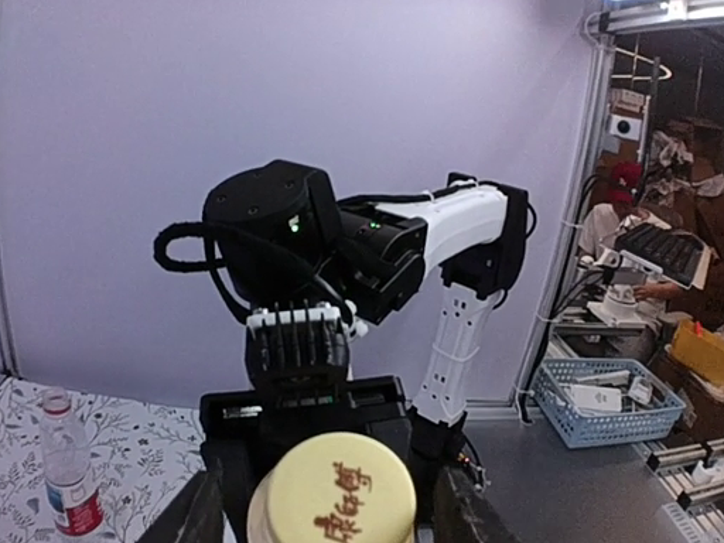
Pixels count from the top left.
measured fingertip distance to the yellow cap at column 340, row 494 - 0.4 inches
